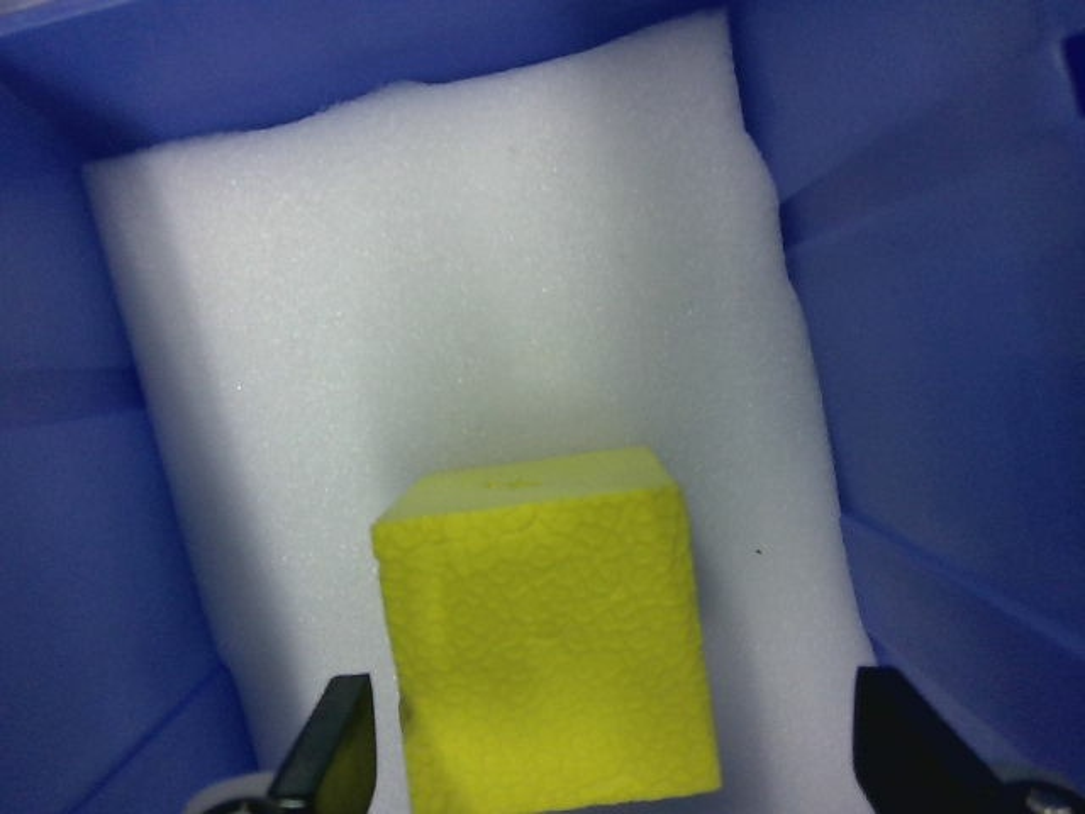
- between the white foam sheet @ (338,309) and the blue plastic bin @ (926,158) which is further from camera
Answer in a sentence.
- My answer is the white foam sheet.
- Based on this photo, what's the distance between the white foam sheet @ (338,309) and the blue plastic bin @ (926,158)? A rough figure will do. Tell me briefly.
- Best guess: 14 centimeters.
